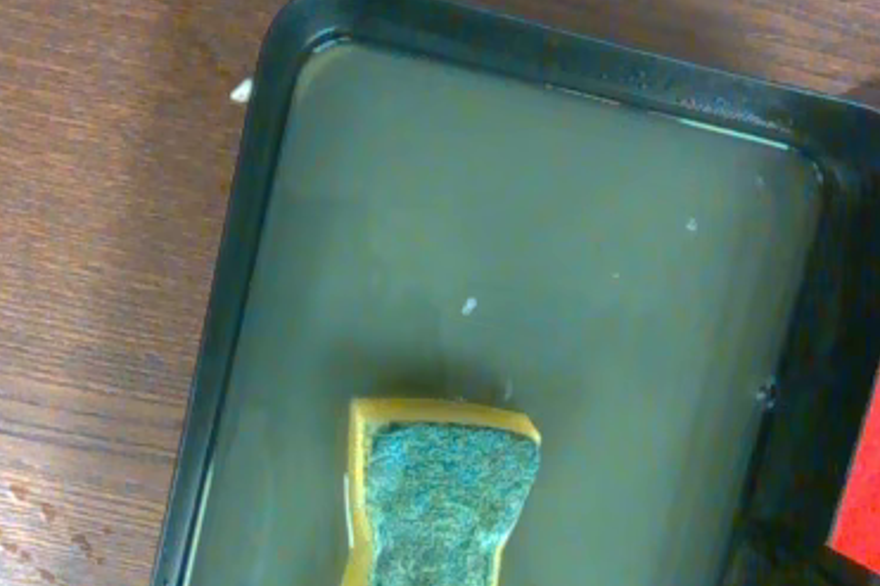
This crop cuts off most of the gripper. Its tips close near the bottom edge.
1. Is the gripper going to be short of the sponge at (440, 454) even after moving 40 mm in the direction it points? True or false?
True.
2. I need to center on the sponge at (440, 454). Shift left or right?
Right.
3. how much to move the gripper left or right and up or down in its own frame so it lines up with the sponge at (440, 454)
Right: 25 mm; down: 69 mm.
